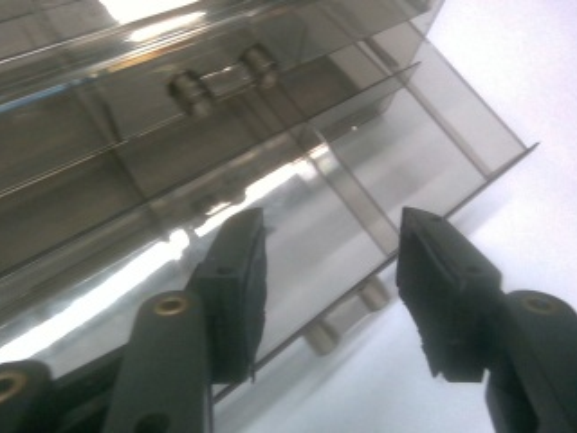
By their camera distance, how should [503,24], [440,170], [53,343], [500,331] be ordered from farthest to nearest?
[503,24] → [440,170] → [53,343] → [500,331]

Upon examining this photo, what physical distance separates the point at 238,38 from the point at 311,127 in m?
0.085

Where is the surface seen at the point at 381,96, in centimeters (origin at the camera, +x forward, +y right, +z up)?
(21.7, 5.2, 6.7)

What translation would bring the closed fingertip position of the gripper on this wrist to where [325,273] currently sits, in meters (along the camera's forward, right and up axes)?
(0.078, 0.007, -0.020)

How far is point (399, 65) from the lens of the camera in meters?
0.198

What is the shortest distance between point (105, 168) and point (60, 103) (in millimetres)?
100

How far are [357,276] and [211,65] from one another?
120 millimetres

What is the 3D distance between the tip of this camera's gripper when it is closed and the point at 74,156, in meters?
0.078

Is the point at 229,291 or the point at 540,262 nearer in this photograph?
the point at 229,291

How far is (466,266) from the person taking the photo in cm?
7.4

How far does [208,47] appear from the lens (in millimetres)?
114

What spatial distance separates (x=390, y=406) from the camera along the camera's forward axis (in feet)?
0.554

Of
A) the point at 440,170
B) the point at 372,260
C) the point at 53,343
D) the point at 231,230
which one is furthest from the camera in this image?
the point at 440,170

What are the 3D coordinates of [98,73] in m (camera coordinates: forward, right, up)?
(0.099, -0.048, 0.036)

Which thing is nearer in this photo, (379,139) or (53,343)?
(53,343)

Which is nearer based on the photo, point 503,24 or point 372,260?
point 372,260

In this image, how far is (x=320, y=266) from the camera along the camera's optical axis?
192mm

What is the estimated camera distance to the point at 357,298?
0.137m

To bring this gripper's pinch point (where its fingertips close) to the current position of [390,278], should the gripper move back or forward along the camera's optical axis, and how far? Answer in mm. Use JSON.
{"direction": "forward", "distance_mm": 82}

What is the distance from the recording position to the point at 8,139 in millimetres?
98

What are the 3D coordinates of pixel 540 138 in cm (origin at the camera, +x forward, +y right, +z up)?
(25.5, 16.6, 5.2)

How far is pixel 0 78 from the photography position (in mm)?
90

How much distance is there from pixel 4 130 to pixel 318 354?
10.8 cm

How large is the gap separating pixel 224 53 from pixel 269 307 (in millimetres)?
110

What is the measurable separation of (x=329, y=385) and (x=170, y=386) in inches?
5.11

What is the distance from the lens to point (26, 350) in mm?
157

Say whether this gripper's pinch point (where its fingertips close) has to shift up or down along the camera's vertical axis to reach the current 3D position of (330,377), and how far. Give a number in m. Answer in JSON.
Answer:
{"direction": "down", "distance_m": 0.063}
